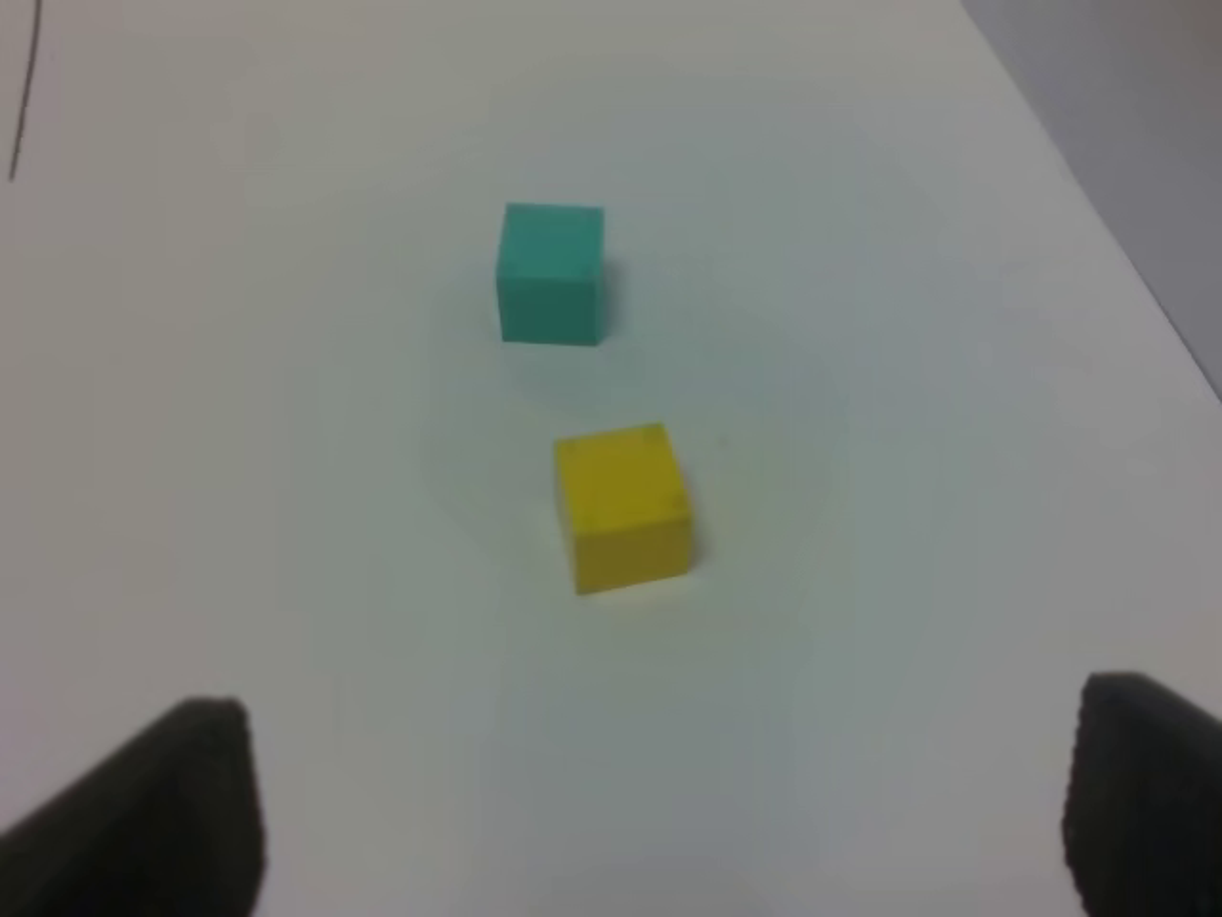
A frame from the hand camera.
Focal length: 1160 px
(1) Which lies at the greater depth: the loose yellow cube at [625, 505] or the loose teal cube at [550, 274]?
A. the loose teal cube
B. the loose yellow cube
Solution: A.
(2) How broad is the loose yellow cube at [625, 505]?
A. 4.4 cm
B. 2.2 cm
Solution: A.
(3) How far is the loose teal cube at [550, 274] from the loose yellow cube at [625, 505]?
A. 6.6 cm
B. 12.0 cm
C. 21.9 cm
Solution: B.
